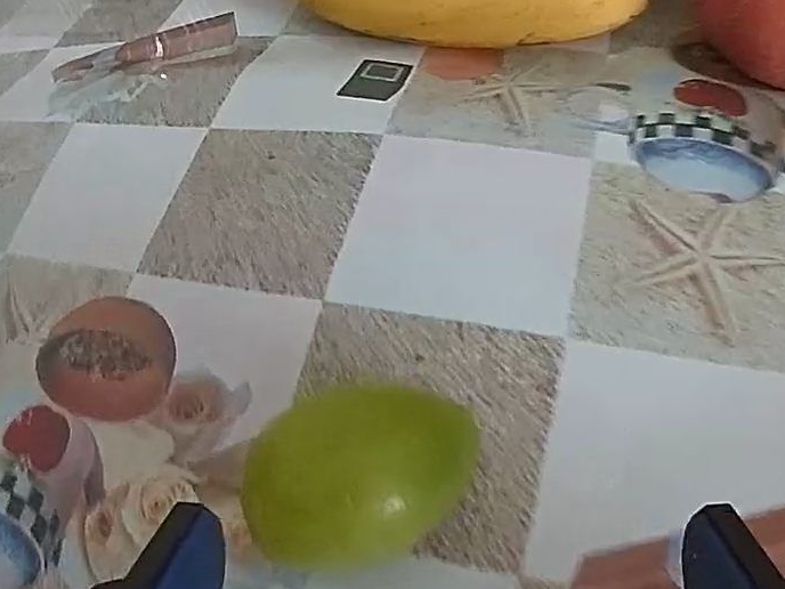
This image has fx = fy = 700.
<question>Does a 0.9 in opening suffice to grasp the oval green fruit seen at [365, 467] across its width? (yes/no)</question>
<answer>no</answer>
<question>Distance of the oval green fruit seen at [365, 467] from the lens?</question>
<answer>The oval green fruit seen at [365, 467] sits about 5.3 in away.</answer>
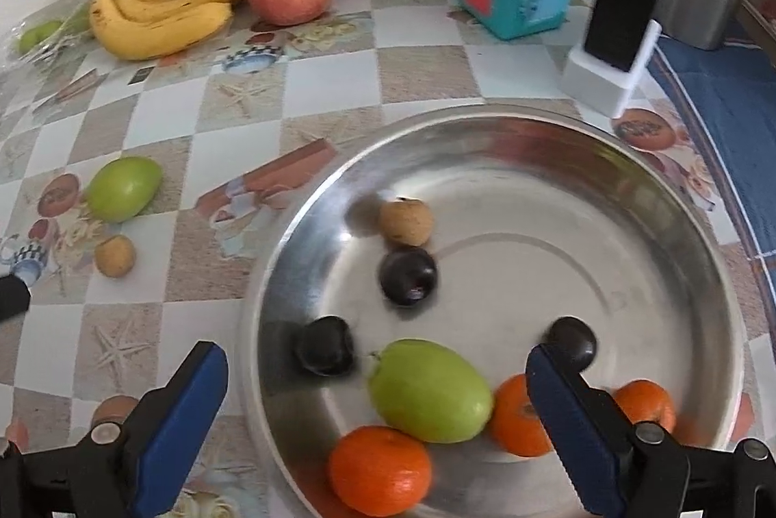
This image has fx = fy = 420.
<question>Does a 0.6 in opening suffice to grasp the small tan fruit seen at [404, 218] across its width? (yes/no)</question>
<answer>no</answer>
<question>Distance of the metal bowl seen at [555, 221] from the lens?</question>
<answer>The metal bowl seen at [555, 221] sits about 8.4 in away.</answer>
